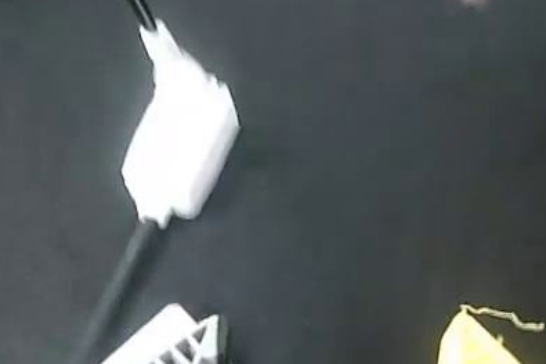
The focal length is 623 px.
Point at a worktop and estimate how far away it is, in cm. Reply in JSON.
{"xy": [448, 154], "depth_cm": 23.7}
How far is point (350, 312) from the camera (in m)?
0.209
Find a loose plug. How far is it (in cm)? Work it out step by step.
Pixel: (181, 154)
Opposite edges: (140, 121), (237, 133)
Size in pixels = √((237 − 140)² + (133 − 121)²) = 98 px
Physical size ≈ 3.9 cm
Depth = focal length × physical size / size in pixels = 623 × 3.9 / 98 = 24.8 cm
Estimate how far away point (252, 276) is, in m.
0.222
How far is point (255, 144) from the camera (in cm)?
25.3
